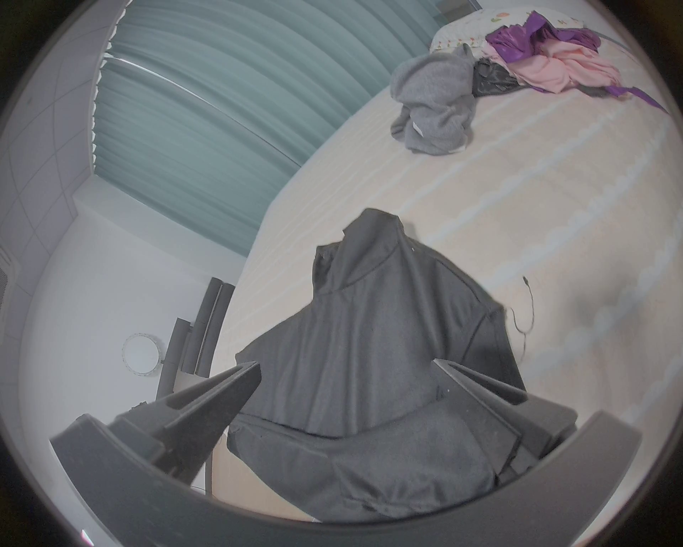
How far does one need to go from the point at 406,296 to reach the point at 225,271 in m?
2.70

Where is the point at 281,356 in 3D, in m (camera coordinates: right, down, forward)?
(-0.109, 0.151, 0.311)

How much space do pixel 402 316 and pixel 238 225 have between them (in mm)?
2375

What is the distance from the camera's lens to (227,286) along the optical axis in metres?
2.14

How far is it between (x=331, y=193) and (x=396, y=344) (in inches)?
17.00

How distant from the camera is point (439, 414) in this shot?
112 millimetres

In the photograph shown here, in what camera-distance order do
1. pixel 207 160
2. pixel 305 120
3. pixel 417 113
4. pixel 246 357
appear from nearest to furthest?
1. pixel 417 113
2. pixel 246 357
3. pixel 305 120
4. pixel 207 160

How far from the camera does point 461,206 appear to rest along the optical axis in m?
0.18

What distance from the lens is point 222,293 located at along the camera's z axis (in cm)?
205.7

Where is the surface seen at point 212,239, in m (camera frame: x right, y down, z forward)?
(-1.800, -0.480, 2.221)

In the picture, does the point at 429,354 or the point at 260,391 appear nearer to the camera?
the point at 429,354

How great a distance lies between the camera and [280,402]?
10.23 inches

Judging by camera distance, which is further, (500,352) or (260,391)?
(260,391)

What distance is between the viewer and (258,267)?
744 mm

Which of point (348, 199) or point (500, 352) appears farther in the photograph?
point (348, 199)

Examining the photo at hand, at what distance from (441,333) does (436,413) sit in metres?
0.07

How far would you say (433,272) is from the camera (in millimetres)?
167

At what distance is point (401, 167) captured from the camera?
0.29 metres

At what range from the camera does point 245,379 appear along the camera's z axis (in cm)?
7.3

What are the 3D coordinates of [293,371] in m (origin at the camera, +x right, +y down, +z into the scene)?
(-0.077, 0.156, 0.268)

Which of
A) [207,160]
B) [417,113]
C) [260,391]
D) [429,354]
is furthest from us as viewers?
[207,160]

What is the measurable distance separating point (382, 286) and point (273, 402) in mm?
276

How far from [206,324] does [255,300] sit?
1825 mm
